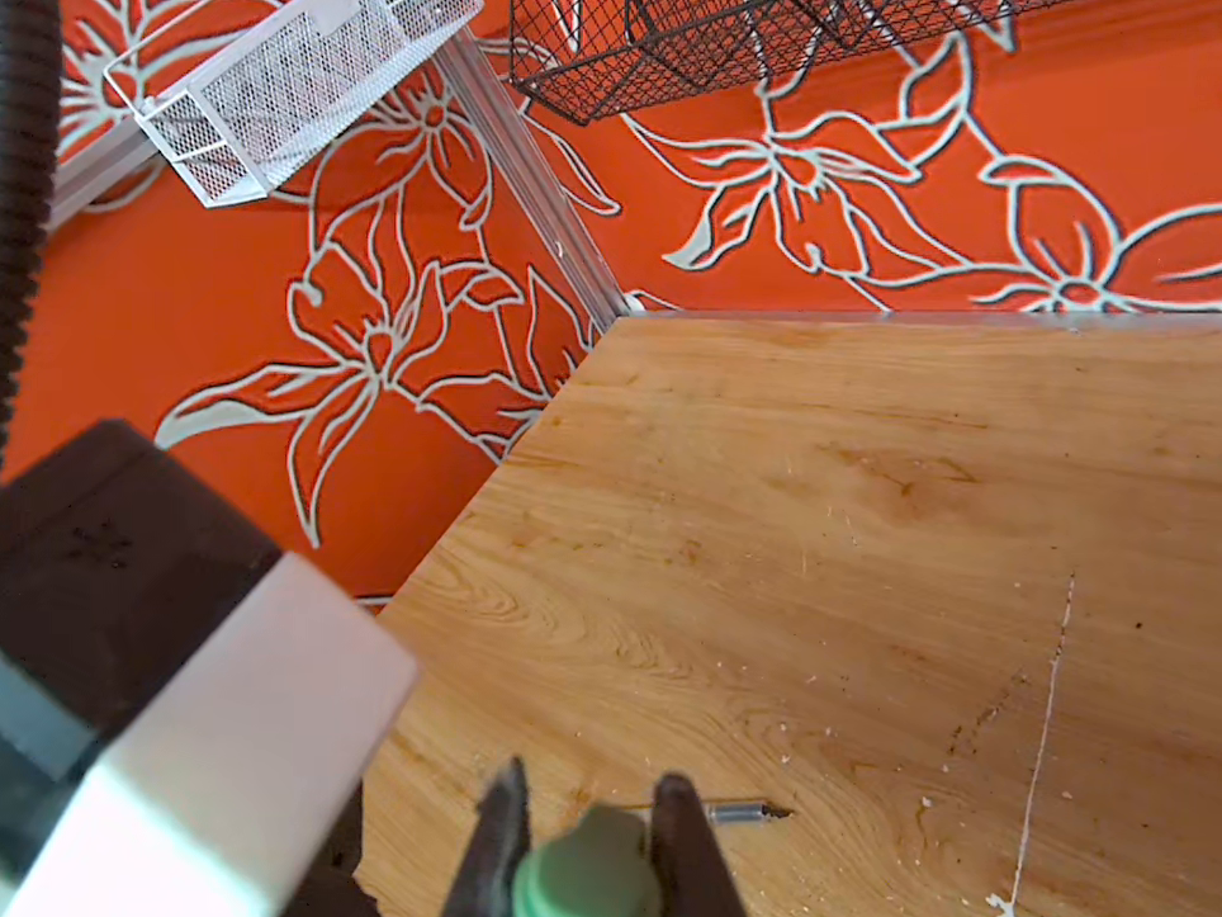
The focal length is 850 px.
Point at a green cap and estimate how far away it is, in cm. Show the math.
Position in the image: (588, 890)
Edge pixels: (514, 905), (661, 896)
Size in the image = √((661 − 514)² + (905 − 896)²) = 147 px
True size ≈ 1.2 cm
Depth = focal length × true size ÷ size in the image = 850 × 1.2 ÷ 147 = 6.9 cm
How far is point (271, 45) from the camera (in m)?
0.645
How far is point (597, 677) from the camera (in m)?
0.590
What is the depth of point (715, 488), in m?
0.673
